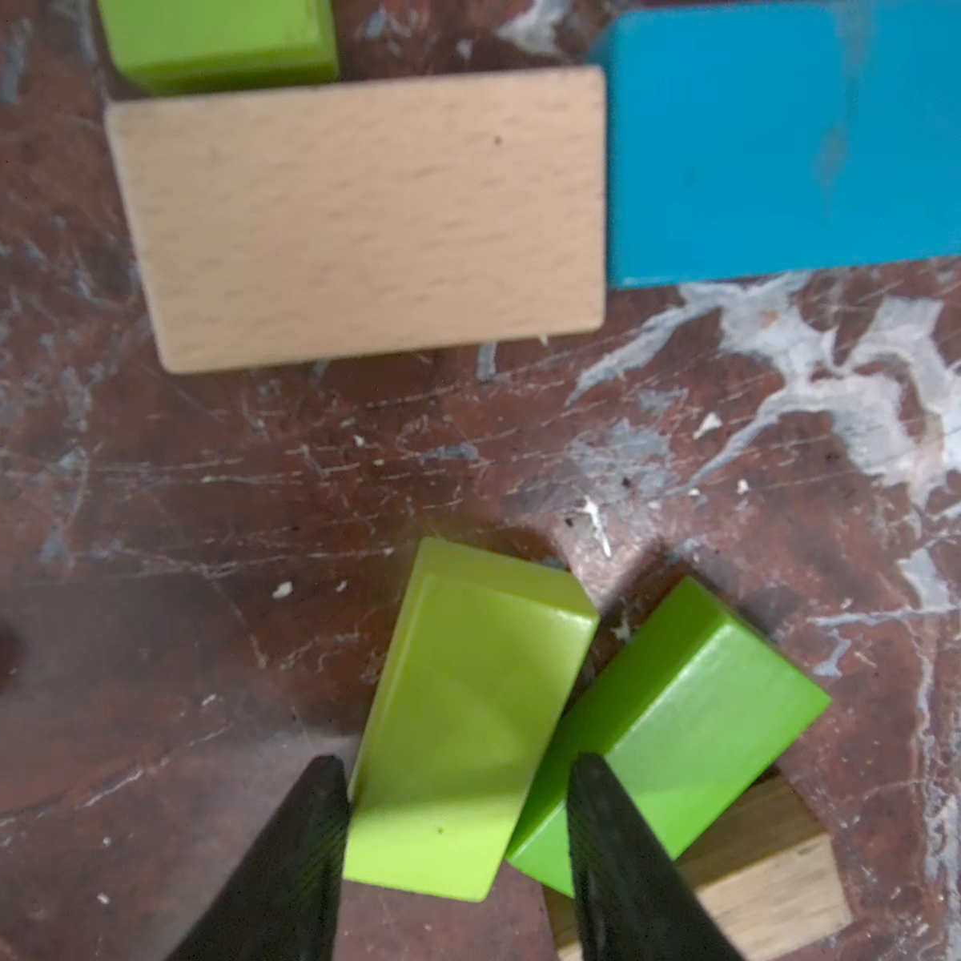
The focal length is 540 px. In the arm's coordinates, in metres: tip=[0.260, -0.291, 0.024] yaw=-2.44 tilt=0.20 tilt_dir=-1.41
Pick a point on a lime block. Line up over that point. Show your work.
Lime block: at (467, 714)
Spot straight below the gripper: (458, 783)
Offset right in the picture ≈ 0.002 m
Offset up in the picture ≈ 0.014 m
Picture right, in the arm's axes = (cos(yaw), sin(yaw)) = (cos(-2.44), sin(-2.44)) = (-0.764, -0.645)
Picture up, in the arm's axes = (-sin(yaw), cos(yaw)) = (0.645, -0.764)
Move = offset right · picture right + offset up · picture up = 0.002 · (-0.764, -0.645) + 0.014 · (0.645, -0.764) = (0.008, -0.012) m
New position = tip + move = (0.260, -0.291) + (0.008, -0.012) = (0.268, -0.303) m
Length of the move = √(0.008² + (-0.012)²) = 0.014 m
Lined up before the move (within 0.02 m)? 0.014 < 0.02, so yes
